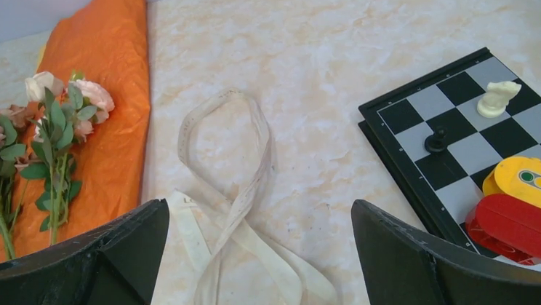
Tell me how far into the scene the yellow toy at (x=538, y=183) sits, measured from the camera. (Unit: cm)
Roughly 24.9 cm.

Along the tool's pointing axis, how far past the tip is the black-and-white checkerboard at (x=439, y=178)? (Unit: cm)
Roughly 10.3 cm.

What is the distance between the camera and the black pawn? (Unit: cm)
Roughly 31.3 cm.

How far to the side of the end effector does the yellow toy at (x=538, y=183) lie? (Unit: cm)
22.3 cm to the right.

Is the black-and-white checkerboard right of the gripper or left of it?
Right.

